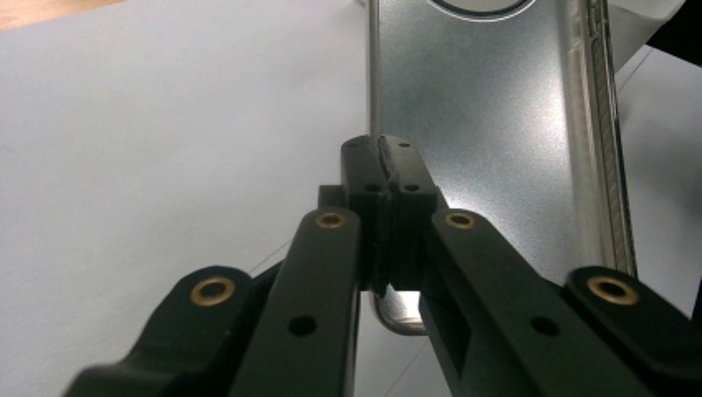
I'd like to know which is nearer the camera: the case at (480, 124) or the spot at (325, 35). Reply in plain English. Answer: From the camera's viewpoint, the closer of the case at (480, 124) and the spot at (325, 35) is the case at (480, 124).
Estimate the distance between the camera and the spot at (116, 78). In millimetres, please. No need to be exact. Reply in plain English. Answer: The estimated depth of the spot at (116, 78) from the camera is 276 millimeters.
What's the camera depth reading for the spot at (60, 101), in millimetres? No need to be exact. Reply in plain English. Answer: The spot at (60, 101) has a depth from the camera of 253 millimeters.
If I'm looking through this camera, how far away is the spot at (187, 116), in millimetres? No need to be exact. Reply in plain English. Answer: The spot at (187, 116) sits 261 millimeters from the camera.
Give the 3D distance separating the spot at (593, 47) and the case at (480, 124). In millimetres, please. No need to be exact. Reply in plain English. Answer: distance from the spot at (593, 47) to the case at (480, 124) is roughly 67 millimeters
Looking at this photo, what's the depth of the spot at (593, 47), in millimetres? No need to be exact. Reply in plain English. Answer: Relative to the camera, the spot at (593, 47) sits at a depth of 165 millimeters.
distance from camera to the spot at (439, 371), in millimetres? No need to be exact. Reply in plain English. Answer: The spot at (439, 371) appears at a camera distance of 180 millimeters.
What is the depth value of the spot at (679, 63), in millimetres? No need to be exact. Reply in plain English. Answer: The range from the camera to the spot at (679, 63) is 421 millimeters.
